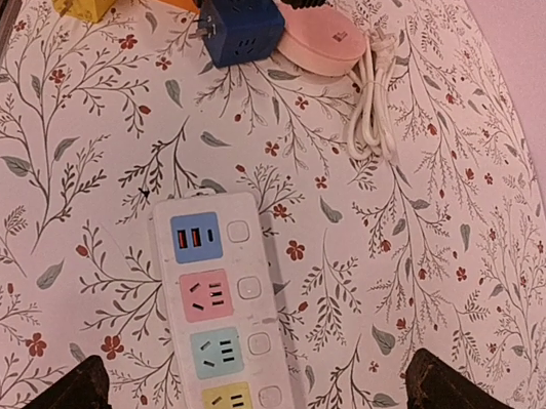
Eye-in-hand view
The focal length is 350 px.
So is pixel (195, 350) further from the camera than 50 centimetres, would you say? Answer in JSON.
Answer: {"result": false}
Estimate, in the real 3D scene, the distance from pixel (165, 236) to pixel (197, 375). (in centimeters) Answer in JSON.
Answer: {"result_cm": 10.1}
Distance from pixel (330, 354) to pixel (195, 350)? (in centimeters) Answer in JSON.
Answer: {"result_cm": 12.2}
